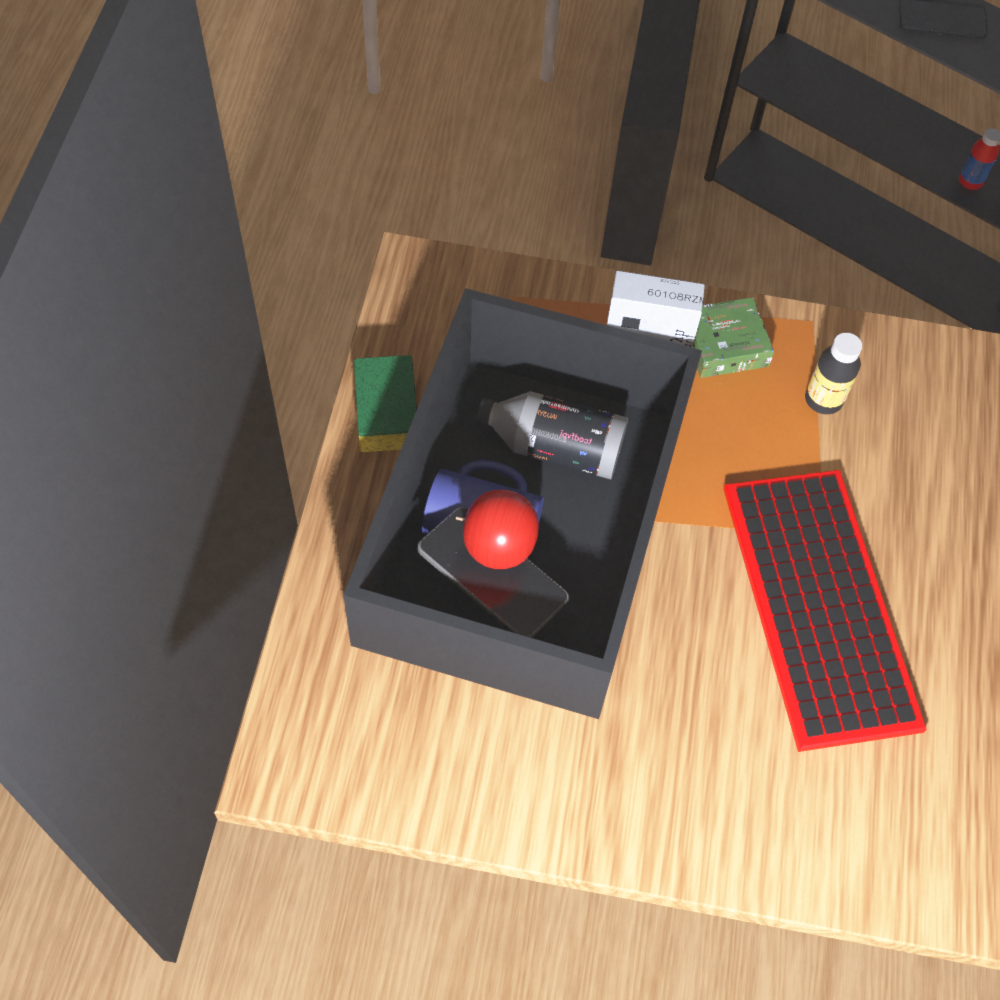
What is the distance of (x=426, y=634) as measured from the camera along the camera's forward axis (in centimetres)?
128.9

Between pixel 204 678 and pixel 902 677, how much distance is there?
3.267ft

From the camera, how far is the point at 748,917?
1266 millimetres

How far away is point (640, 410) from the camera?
152.1cm

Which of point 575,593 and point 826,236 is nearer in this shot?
point 575,593

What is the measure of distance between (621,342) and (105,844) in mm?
837

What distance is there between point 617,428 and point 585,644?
0.230m

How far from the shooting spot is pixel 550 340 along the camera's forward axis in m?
1.465

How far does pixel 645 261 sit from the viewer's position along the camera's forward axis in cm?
273.2

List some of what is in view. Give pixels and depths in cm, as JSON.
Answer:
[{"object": "bottle", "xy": [834, 374], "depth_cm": 146.9}, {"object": "phone", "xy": [491, 587], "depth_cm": 132.3}]

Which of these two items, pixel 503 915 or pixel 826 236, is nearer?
pixel 503 915

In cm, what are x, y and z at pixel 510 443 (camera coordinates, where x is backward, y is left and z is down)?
(-145.1, -1.1, -6.0)

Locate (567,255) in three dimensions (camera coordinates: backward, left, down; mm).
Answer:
(-2750, -137, -495)

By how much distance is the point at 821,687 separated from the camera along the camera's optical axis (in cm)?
135.1

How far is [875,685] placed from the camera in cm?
135.4

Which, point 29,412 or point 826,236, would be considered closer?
point 29,412

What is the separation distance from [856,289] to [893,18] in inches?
22.18

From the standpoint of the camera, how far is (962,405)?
5.070 ft
